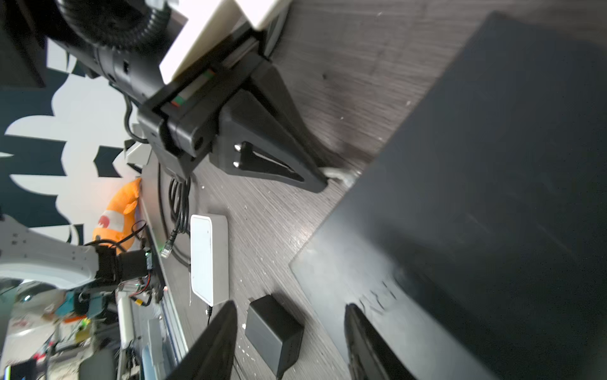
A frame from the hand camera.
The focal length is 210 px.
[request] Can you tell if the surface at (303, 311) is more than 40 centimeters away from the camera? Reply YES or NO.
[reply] NO.
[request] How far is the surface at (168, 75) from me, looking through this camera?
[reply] 11.1 centimeters.
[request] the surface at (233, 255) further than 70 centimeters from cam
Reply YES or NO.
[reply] NO.
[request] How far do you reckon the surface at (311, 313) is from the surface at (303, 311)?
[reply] 0.9 centimeters.
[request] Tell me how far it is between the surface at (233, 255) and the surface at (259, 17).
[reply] 24.2 centimeters.
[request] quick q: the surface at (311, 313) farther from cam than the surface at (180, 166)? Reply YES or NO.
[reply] YES.
